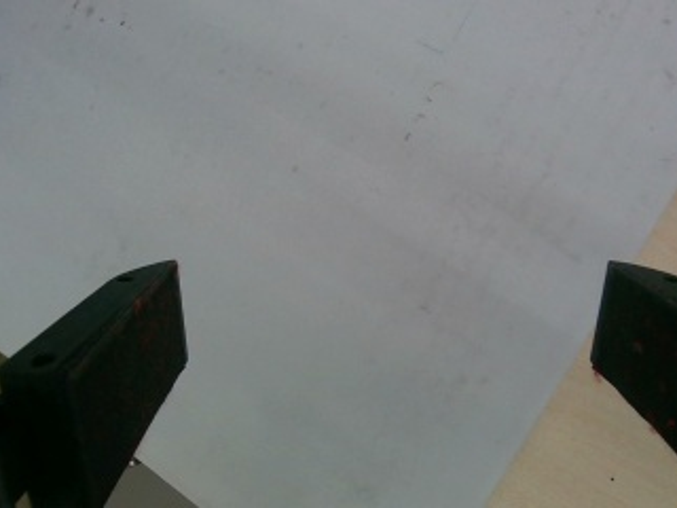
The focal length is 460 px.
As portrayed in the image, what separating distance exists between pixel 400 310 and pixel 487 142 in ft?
0.284

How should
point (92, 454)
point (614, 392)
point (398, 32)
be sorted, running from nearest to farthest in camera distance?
point (92, 454) → point (614, 392) → point (398, 32)

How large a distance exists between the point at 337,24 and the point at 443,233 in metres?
0.117

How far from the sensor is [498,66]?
0.213 meters

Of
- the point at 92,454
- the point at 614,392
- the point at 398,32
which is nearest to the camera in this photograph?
the point at 92,454

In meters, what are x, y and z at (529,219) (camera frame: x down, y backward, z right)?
(-0.016, -0.204, 0.086)

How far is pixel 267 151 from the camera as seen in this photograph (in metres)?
0.228

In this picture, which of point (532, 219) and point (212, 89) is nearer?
point (532, 219)

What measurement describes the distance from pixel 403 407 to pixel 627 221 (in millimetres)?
128

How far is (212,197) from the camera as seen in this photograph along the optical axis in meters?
0.230

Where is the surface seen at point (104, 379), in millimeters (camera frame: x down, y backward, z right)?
(18, -66, -33)

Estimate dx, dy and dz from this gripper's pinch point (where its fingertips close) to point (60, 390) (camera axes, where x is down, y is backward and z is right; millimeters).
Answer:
(11, 55, -45)

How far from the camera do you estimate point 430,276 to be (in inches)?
8.22

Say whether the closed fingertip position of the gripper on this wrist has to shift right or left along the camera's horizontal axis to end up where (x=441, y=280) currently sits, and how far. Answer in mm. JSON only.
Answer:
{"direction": "right", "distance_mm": 36}

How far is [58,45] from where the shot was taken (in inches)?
10.03

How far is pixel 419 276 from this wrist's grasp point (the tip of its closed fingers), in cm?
10.1

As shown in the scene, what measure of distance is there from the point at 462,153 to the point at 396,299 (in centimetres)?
7.4

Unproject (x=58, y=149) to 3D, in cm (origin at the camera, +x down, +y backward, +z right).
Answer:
(-5.6, -24.8, -15.1)

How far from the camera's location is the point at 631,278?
8.5cm

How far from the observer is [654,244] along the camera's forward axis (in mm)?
198

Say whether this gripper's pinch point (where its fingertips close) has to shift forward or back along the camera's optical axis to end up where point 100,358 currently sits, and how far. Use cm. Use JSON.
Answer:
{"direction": "back", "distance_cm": 4.7}

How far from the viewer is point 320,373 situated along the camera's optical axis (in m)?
0.213

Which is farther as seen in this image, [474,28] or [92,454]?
[474,28]

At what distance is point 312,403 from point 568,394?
0.114 m

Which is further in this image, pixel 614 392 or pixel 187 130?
pixel 187 130

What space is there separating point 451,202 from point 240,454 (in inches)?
6.03

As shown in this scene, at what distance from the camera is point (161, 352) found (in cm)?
8.4
